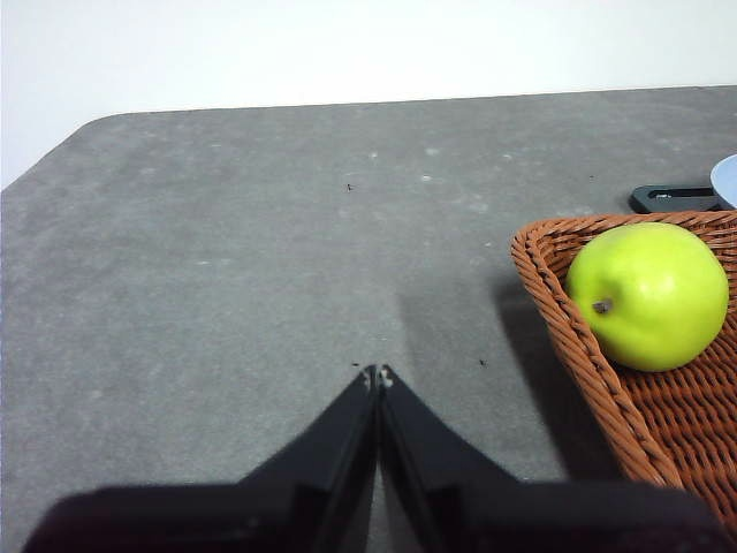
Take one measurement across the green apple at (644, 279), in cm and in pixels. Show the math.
Physical size ≈ 7.1 cm
Opposite edges: (614, 228), (692, 359)
Size in the image = √((692 − 614)² + (359 − 228)²) = 152 px
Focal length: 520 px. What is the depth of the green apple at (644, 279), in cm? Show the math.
Depth = focal length × physical size / size in the image = 520 × 7.1 / 152 = 24.3 cm
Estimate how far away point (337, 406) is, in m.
0.106
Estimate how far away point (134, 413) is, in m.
0.280
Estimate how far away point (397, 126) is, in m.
0.656
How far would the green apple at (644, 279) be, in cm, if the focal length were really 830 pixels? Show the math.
Depth = focal length × physical size / size in the image = 830 × 7.1 / 152 = 38.8 cm
